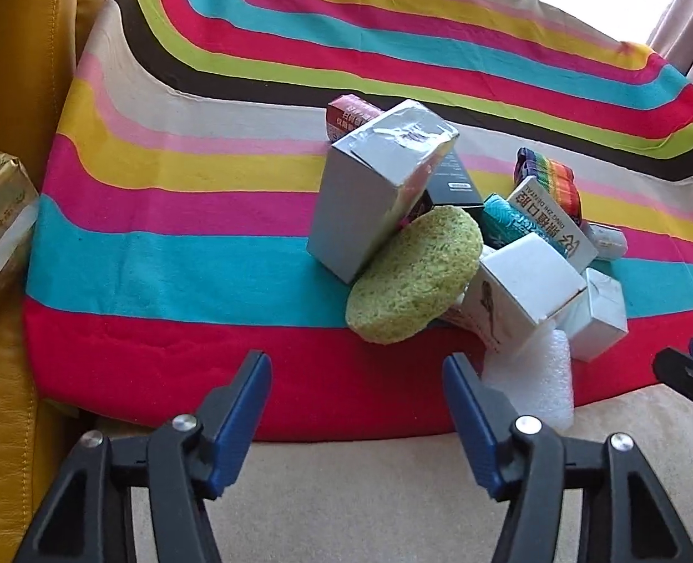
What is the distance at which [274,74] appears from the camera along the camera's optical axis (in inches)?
12.82

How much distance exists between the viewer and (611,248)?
0.22m

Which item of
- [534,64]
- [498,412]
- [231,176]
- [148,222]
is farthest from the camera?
[534,64]

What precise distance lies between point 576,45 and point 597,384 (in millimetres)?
607

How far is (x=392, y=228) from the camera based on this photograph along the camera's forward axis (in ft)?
0.56

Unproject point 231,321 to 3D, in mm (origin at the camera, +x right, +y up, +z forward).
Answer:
(-64, -23, 183)

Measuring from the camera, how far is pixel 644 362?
0.19 m

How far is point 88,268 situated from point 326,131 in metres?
0.23

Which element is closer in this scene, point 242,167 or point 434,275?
point 434,275

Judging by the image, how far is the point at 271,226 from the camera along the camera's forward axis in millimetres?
222

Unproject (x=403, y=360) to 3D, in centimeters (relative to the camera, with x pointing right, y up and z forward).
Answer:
(3.1, -4.3, 18.1)

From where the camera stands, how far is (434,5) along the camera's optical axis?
0.39 metres

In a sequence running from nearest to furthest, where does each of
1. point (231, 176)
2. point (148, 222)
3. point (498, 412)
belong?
point (498, 412)
point (148, 222)
point (231, 176)

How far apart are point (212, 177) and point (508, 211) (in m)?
0.22

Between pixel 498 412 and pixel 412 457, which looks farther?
pixel 412 457

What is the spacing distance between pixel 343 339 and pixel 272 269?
61 mm

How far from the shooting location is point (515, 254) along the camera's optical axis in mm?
139

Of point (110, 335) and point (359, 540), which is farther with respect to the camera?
point (110, 335)

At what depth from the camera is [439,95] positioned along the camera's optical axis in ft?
1.18

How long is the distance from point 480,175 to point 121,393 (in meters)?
0.31

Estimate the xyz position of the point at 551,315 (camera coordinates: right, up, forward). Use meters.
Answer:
(0.082, -0.014, 0.120)

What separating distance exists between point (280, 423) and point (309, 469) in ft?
0.09

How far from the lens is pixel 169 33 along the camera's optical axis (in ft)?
0.86
